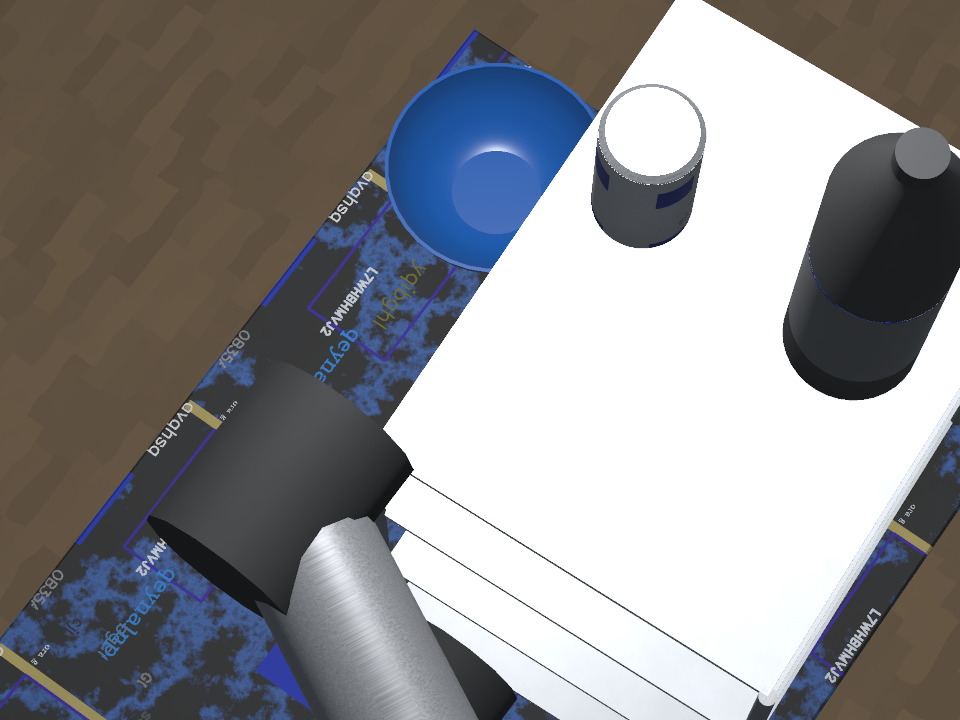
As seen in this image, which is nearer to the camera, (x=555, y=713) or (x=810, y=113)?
(x=810, y=113)

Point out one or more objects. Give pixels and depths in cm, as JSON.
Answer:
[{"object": "bottle", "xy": [876, 265], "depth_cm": 164.0}, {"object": "bowl", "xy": [479, 157], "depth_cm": 240.6}]

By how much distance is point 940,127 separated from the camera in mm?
3350

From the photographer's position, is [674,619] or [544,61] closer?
[674,619]

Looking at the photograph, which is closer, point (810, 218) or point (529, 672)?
point (810, 218)

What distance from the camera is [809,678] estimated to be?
2.279 m

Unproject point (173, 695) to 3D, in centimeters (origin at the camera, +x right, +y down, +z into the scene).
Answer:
(-23.7, 25.9, 227.4)

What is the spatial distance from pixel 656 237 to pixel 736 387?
0.355 ft

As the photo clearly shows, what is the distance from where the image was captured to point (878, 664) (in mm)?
3160

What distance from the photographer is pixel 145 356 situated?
326.3 cm

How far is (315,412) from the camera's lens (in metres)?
1.644

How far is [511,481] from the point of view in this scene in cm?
184.7

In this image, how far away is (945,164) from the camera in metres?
1.579

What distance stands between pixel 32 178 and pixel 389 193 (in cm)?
108.5

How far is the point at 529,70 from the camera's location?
2.368 metres

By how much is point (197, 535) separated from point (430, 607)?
68.5cm

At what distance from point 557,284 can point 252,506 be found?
33.9 cm

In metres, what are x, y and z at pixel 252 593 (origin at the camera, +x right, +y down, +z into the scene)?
(-0.128, 0.131, 1.653)
